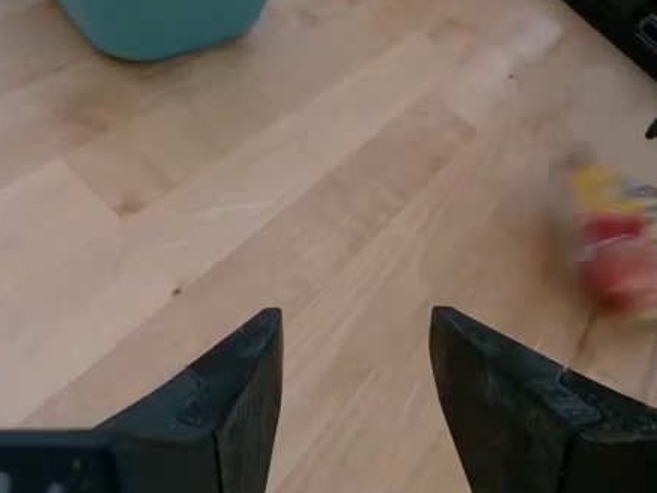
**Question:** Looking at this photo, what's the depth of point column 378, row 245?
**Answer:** The camera's distance to point column 378, row 245 comes out to 28.6 cm.

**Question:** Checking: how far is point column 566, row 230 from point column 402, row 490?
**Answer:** The straight-line distance between point column 566, row 230 and point column 402, row 490 is 22.9 cm.

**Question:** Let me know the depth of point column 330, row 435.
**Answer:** Point column 330, row 435 appears at a camera distance of 22.4 cm.

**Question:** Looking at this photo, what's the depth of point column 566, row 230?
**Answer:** As far as I can tell, point column 566, row 230 is 35.8 cm from the camera.

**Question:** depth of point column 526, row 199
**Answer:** From where the picture was taken, point column 526, row 199 is about 35.8 cm away.

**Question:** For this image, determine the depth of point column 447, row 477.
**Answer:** The distance between the lens and point column 447, row 477 is 23.7 cm.

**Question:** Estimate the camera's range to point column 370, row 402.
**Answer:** As far as I can tell, point column 370, row 402 is 24.0 cm from the camera.

